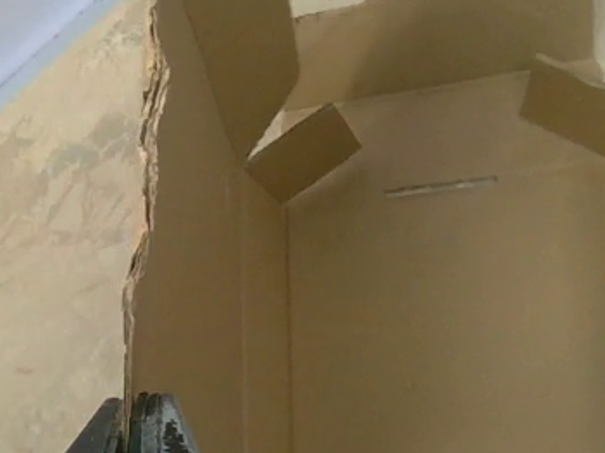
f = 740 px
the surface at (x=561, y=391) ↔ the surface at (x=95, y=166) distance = 0.317 meters
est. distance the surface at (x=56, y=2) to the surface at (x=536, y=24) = 0.341 meters
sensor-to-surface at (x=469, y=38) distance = 0.446 meters
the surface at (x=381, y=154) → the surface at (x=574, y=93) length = 0.104 meters
